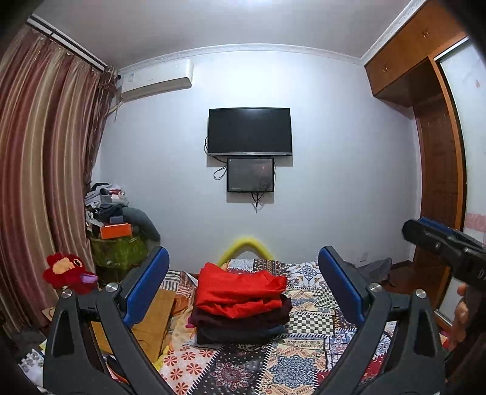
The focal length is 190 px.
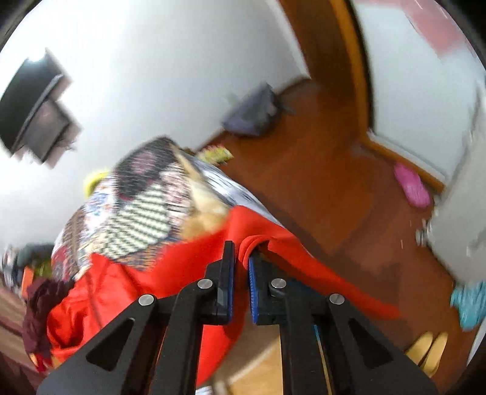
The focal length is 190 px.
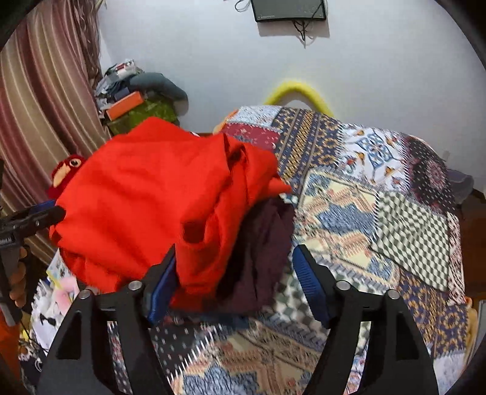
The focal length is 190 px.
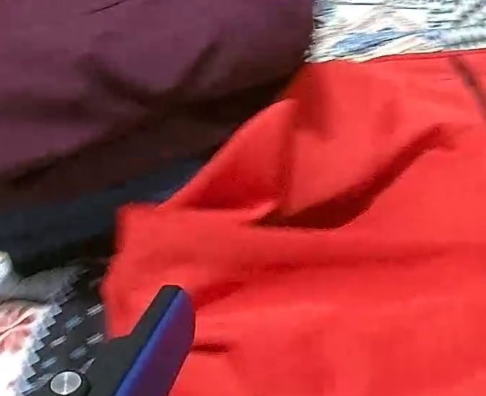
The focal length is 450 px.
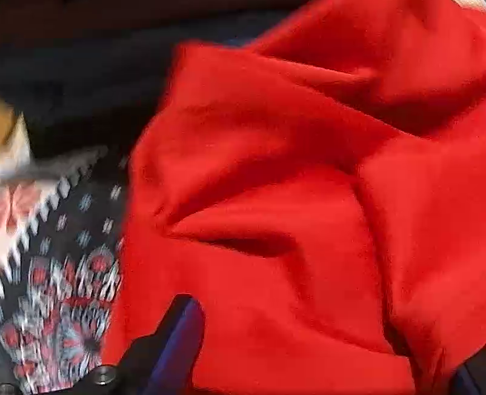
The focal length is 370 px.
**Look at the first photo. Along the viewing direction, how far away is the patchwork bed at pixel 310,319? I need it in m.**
0.52 m

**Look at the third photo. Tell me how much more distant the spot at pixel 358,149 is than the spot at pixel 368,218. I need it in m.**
0.10 m

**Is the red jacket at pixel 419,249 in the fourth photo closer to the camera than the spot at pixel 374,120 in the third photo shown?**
yes

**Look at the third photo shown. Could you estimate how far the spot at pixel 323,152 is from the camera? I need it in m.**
0.41 m

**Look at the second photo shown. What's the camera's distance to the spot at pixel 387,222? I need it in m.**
0.61 m

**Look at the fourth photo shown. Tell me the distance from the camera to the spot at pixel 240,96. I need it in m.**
0.24 m

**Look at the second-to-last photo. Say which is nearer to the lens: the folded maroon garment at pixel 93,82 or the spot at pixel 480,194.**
the folded maroon garment at pixel 93,82

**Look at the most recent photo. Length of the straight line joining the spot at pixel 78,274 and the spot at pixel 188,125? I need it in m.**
0.10 m

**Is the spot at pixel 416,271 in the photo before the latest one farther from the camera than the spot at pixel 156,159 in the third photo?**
yes

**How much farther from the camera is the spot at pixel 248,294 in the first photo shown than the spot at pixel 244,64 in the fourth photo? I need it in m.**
0.20 m

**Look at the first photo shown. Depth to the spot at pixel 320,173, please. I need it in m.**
1.61 m

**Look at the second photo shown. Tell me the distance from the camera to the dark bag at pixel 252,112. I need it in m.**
1.23 m

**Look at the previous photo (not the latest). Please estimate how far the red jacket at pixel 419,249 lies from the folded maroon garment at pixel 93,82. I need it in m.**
0.21 m

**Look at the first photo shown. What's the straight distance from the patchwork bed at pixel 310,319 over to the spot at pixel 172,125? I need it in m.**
1.82 m

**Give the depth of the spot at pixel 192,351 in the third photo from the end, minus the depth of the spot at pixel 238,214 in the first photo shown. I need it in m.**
-1.47 m

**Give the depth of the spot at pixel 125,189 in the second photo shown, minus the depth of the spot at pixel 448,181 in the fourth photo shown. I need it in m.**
0.28 m

